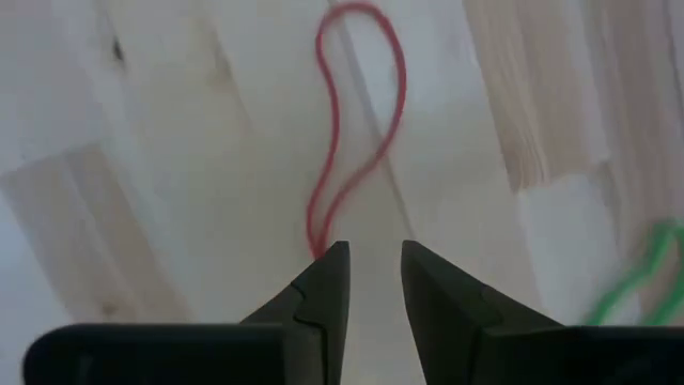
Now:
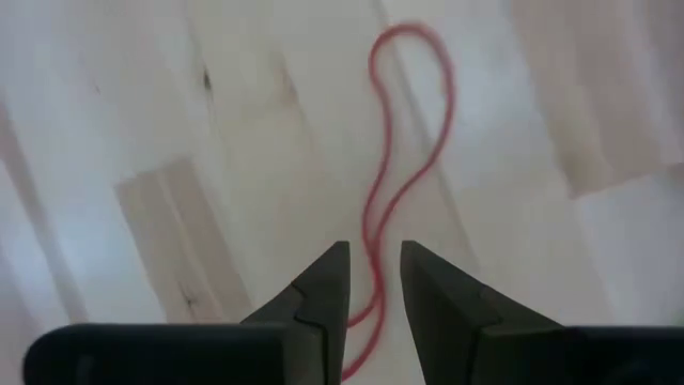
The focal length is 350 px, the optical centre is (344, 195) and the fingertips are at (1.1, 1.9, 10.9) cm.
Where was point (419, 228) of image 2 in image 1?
[365, 222]
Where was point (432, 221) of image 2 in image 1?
[379, 216]
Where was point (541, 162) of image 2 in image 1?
[486, 156]
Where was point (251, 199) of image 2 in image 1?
[177, 192]
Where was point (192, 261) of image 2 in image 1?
[106, 263]
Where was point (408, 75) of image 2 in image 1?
[358, 58]
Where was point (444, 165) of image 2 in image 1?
[393, 159]
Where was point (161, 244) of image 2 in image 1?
[65, 244]
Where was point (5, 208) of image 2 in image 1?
out of view
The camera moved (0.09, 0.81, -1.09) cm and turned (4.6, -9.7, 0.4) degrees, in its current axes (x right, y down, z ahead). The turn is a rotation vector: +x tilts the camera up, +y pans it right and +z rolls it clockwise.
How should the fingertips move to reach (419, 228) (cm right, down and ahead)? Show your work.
Match in image 1: (365, 222)
Lens distortion: small
Without the rotation = (365, 222) rotated by (-4.6, 9.7, -0.4) degrees = (426, 251)
Shift in y = 251 - 228 = 23 px
Pixels from centre = 251 - 195 = 56 px
Depth = (focal length * move down - pixels from centre * move ahead) / shift = (350 * 0.81 - 56 * (-1.09)) / 23 = (283.5 - (-61.04)) / 23 = 344.54 / 23 = 15.0 cm
Right of the camera = (x - centre x) * depth / focal length = (419 - 344) * 15.0 / 350 = 3.2 cm
Down from the camera = (y - centre y) * depth / focal length = (228 - 195) * 15.0 / 350 = 1.4 cm
From the fingertips = (right, down, depth) - fingertips = (3.2, 1.4, 15.0) - (1.1, 1.9, 10.9) = (2.1, -0.5, 4.1) cm
Is that point where the fingertips would close? no
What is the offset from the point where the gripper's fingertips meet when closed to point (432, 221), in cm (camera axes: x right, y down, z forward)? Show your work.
Match in image 1: (379, 216)
Lens distortion: small
Without the rotation = (379, 216) rotated by (-4.6, 9.7, -0.4) degrees = (441, 245)
Shift in y = 245 - 221 = 24 px
Pixels from centre = 245 - 195 = 50 px
Depth = (focal length * move down - pixels from centre * move ahead) / shift = (350 * 0.81 - 50 * (-1.09)) / 24 = (283.5 - (-54.5)) / 24 = 338 / 24 = 14.1 cm
Right of the camera = (x - centre x) * depth / focal length = (432 - 344) * 14.1 / 350 = 3.5 cm
Down from the camera = (y - centre y) * depth / focal length = (221 - 195) * 14.1 / 350 = 1.0 cm
From the fingertips = (right, down, depth) - fingertips = (3.5, 1.0, 14.1) - (1.1, 1.9, 10.9) = (2.4, -0.9, 3.2) cm
Is that point where the fingertips would close? no
